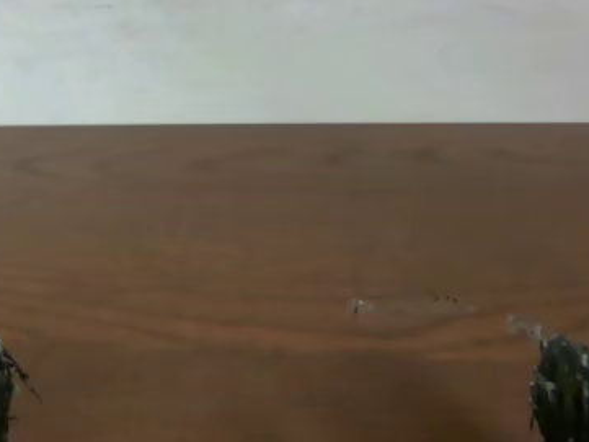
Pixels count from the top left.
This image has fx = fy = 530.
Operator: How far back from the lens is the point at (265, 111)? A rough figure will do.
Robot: Approximately 61cm
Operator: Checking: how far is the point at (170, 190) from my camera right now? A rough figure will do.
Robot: Approximately 49cm
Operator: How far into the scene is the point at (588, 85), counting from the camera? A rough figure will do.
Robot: Approximately 58cm
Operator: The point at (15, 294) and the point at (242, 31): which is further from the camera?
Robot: The point at (242, 31)
